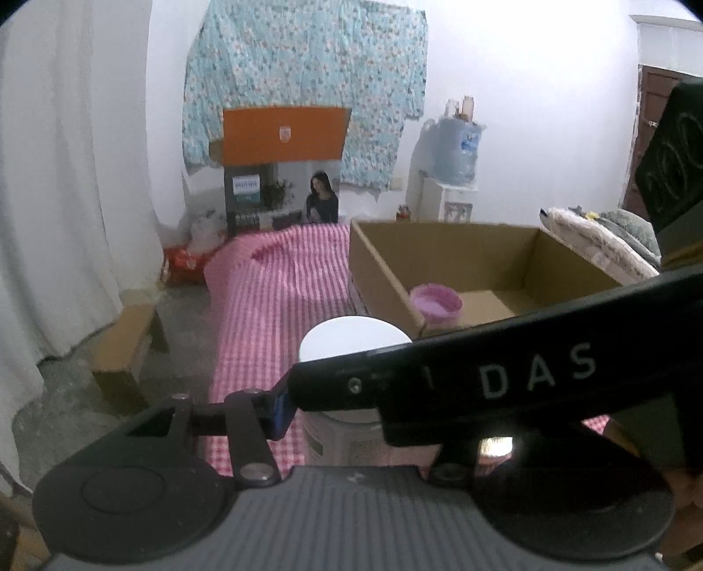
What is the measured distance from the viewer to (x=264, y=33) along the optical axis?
1.335 m

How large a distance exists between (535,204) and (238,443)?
271.0 centimetres

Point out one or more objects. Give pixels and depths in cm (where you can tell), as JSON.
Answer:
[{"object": "water jug", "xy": [457, 149]}, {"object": "open cardboard box", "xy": [440, 246], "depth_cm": 43.6}, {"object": "flat white lid", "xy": [356, 338]}, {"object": "orange-topped product box", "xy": [281, 176], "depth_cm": 113.4}]

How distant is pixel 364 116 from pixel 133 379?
1760 mm

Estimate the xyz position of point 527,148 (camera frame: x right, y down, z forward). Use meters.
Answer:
(1.274, -1.113, 1.953)

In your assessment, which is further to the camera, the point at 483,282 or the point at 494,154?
the point at 494,154

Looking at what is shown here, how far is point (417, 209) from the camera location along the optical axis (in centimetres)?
209.7

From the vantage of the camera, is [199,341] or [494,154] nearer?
[199,341]

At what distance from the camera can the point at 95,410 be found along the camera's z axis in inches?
31.44

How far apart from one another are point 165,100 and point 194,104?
28.9cm

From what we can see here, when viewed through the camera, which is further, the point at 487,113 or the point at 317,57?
the point at 487,113

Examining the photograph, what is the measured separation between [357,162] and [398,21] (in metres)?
0.964

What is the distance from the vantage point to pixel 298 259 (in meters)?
0.533

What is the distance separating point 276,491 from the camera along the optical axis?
0.054 metres

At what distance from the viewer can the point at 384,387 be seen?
3.12 inches

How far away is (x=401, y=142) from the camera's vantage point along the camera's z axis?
185.3cm

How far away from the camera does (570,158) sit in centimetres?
202.4

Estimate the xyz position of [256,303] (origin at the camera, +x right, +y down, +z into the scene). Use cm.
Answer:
(-12.7, 0.2, 42.7)
